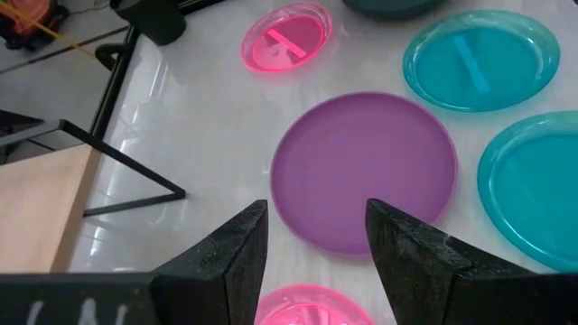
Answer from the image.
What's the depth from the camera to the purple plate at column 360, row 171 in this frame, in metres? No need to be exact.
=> 0.33 metres
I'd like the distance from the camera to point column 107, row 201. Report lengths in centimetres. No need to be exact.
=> 45 centimetres
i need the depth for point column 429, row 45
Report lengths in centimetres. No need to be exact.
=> 38 centimetres
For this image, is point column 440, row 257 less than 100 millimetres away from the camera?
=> yes
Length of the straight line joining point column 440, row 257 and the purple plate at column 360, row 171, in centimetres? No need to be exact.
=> 27 centimetres
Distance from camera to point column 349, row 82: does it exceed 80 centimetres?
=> no
